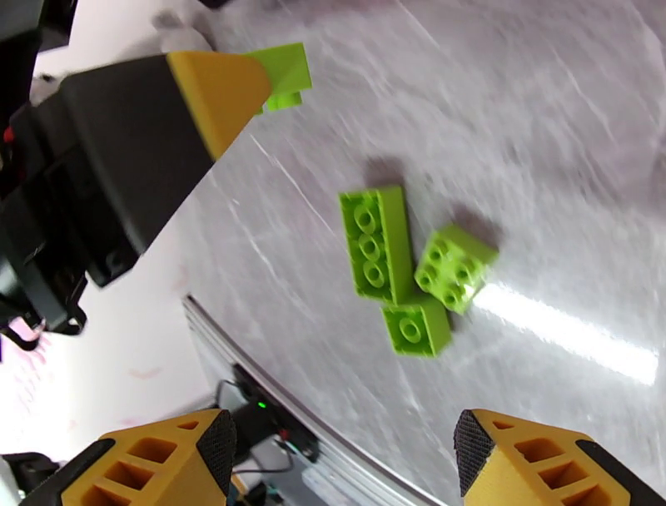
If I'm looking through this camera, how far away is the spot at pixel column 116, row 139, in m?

Approximately 0.076 m.

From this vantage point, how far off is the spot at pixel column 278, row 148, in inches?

Approximately 10.4 in.

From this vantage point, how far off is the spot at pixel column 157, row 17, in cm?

Approximately 28.2 cm.

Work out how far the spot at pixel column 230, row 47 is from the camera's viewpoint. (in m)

Approximately 0.268 m.

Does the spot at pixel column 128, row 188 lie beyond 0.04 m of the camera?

Yes.

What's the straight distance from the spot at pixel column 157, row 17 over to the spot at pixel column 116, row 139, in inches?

Approximately 13.7 in.

